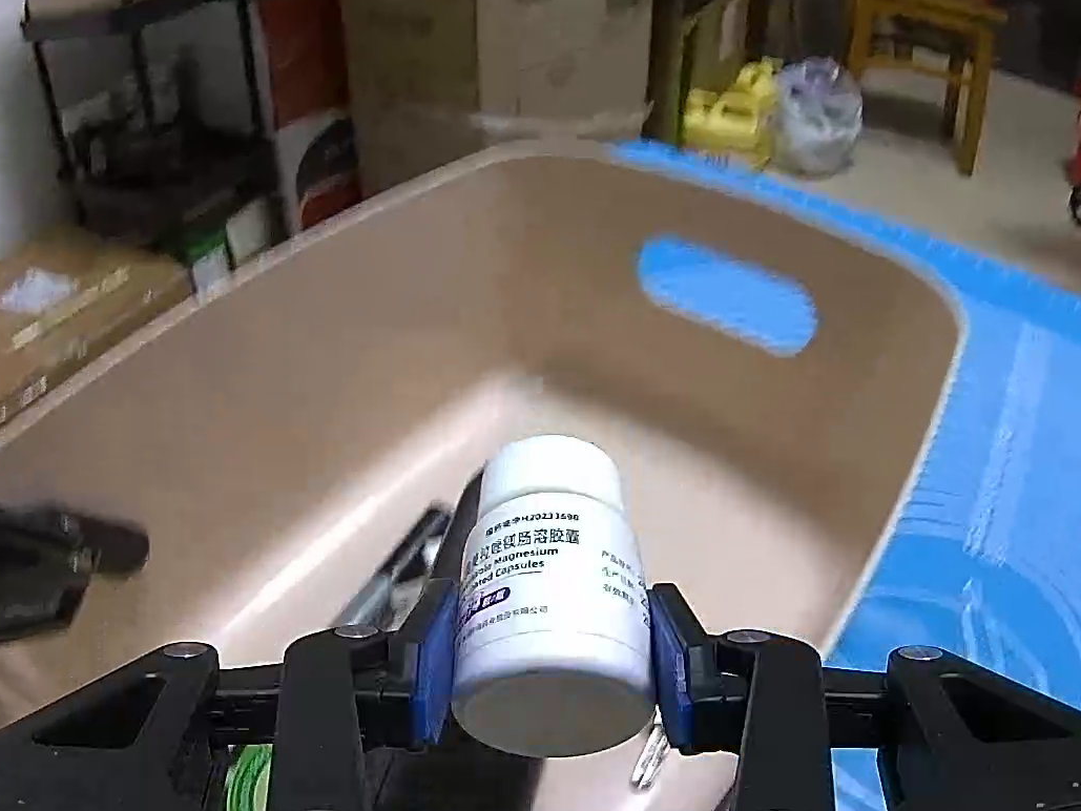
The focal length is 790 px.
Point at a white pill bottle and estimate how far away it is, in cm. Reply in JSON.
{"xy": [551, 622], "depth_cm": 11.5}
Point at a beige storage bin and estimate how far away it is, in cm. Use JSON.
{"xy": [276, 428], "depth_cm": 27.5}
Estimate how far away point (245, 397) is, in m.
0.257
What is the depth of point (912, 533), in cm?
31.4
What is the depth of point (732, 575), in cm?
29.7
